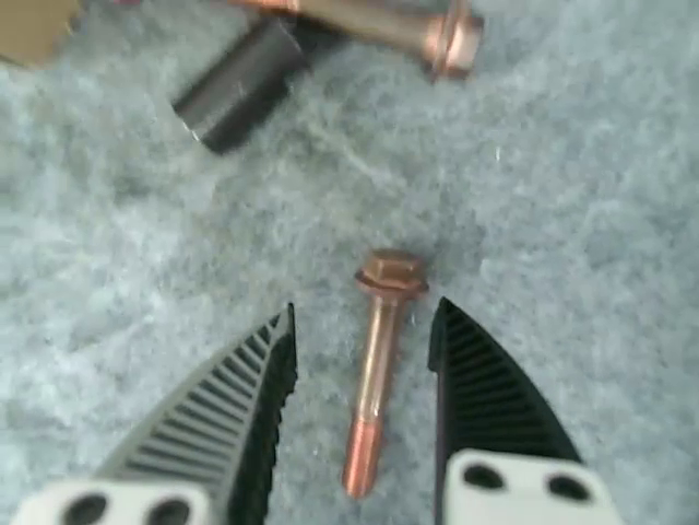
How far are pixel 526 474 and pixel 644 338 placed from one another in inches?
3.10

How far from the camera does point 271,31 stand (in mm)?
118

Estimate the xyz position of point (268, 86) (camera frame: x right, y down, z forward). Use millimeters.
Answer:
(-20, -45, 123)

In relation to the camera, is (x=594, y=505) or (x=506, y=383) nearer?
(x=594, y=505)

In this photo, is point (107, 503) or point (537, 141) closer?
point (107, 503)

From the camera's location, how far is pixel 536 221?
125 mm

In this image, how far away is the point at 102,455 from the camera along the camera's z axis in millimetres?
148

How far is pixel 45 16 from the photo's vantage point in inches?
4.90

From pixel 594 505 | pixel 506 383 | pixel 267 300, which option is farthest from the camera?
pixel 267 300

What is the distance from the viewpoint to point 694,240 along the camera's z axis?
0.125m

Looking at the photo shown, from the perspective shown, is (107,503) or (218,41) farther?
(218,41)

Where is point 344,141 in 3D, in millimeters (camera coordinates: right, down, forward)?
(-1, -32, 127)

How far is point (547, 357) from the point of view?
133mm

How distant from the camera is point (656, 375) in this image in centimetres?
13.3

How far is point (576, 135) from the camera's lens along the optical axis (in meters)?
0.121

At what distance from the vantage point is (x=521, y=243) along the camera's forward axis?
0.127 metres

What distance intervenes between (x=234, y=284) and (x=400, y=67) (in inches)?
2.81

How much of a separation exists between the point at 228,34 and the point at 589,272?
11.1 cm

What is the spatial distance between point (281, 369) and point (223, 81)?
7.1 centimetres

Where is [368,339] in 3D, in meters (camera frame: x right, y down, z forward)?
(0.006, 0.020, 0.134)

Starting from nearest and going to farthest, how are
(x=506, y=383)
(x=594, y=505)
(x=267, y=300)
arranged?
(x=594, y=505) → (x=506, y=383) → (x=267, y=300)

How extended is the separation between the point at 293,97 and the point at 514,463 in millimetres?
98

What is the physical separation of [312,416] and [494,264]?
0.066m
